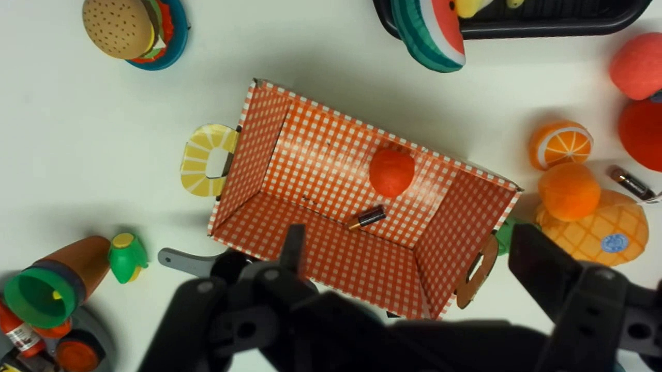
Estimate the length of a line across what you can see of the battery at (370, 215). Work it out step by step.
Physical size ≈ 5.1 cm
Endpoints: (347, 225), (384, 210)
Apparent size = √((384 − 347)² + (225 − 210)²) = 40 px
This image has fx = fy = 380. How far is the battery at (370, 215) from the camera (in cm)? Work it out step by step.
Depth = focal length × physical size / apparent size = 380 × 5.1 / 40 = 48.4 cm
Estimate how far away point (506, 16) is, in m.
0.367
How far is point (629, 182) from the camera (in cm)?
40.8
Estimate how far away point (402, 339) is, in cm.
7.9
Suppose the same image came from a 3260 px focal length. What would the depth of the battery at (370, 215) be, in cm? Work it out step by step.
Depth = focal length × physical size / apparent size = 3260 × 5.1 / 40 = 415.6 cm
